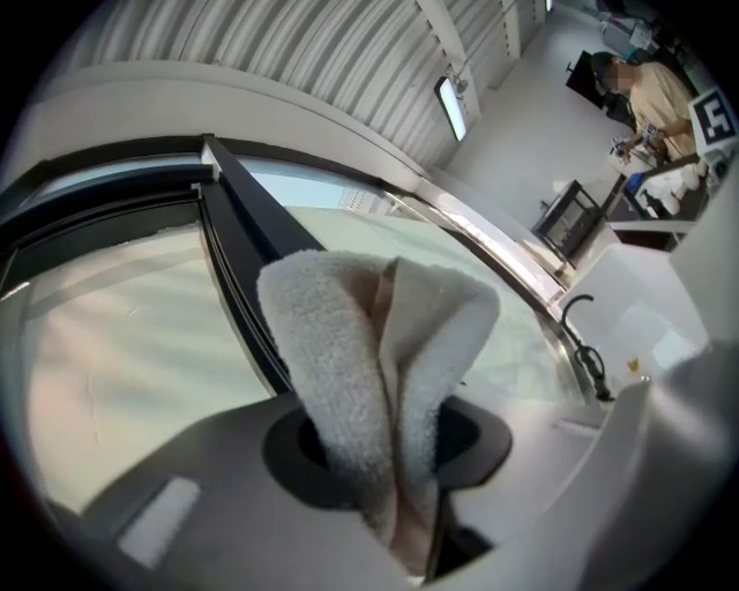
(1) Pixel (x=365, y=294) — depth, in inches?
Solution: It's 2.9 inches away.
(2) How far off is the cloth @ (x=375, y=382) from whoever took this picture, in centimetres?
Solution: Depth: 6.1 centimetres.
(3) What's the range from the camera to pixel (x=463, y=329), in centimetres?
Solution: 6.6 centimetres, roughly.
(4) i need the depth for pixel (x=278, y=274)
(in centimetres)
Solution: Around 6.2 centimetres.
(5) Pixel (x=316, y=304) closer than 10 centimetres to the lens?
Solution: yes
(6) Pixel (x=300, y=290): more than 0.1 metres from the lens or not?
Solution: no
